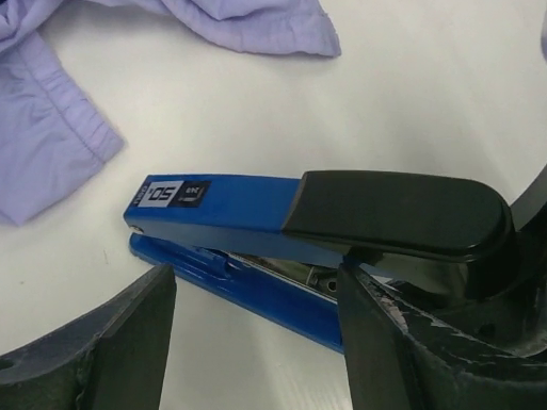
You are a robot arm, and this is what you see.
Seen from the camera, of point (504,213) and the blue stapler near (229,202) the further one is the blue stapler near (229,202).
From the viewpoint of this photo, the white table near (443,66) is 28 cm away.
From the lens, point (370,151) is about 25 cm away.
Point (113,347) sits 8 cm from the camera.
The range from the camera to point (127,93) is 25 cm.
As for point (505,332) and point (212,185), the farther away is point (212,185).
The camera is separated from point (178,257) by 21 cm.
